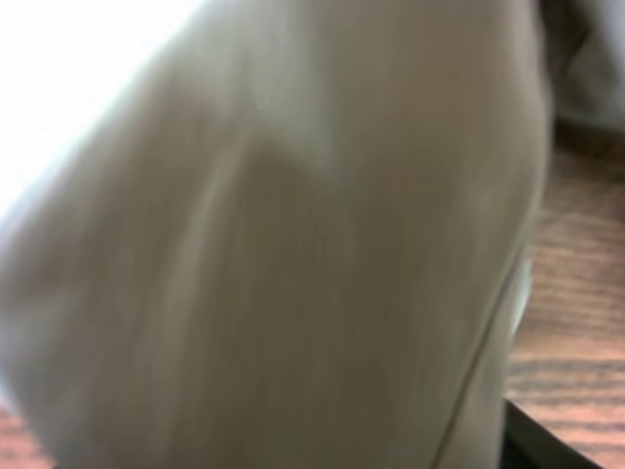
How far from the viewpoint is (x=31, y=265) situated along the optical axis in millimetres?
109

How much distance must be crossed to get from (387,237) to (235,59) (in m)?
0.053

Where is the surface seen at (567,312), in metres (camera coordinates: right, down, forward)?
(0.063, 0.019, 0.101)

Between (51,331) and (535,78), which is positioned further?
(51,331)

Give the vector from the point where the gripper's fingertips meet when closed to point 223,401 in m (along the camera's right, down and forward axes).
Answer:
(-0.025, 0.005, 0.006)

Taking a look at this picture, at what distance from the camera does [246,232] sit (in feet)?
0.328

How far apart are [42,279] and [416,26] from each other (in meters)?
0.109

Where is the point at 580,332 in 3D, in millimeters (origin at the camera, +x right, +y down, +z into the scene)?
(67, 25, 102)

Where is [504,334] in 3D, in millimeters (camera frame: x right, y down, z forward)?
(48, 25, 103)

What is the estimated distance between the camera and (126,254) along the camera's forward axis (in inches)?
4.16

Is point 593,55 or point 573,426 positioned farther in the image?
point 573,426

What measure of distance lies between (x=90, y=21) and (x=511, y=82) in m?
0.094

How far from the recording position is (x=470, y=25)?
0.088 m

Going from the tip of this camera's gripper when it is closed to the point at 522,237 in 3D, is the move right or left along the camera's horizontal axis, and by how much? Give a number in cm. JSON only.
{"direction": "right", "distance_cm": 4.6}

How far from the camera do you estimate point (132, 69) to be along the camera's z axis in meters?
0.097

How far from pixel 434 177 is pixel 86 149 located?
82 mm

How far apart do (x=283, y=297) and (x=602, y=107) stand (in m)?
0.083

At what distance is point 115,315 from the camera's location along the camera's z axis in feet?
0.357

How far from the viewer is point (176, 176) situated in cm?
10.1

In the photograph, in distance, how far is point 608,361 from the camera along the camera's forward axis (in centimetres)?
10.4

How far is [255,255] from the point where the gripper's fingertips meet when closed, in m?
0.034

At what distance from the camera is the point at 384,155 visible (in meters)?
0.096

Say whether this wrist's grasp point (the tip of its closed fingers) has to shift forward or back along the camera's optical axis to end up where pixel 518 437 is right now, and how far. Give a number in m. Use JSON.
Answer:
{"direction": "back", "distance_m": 0.035}
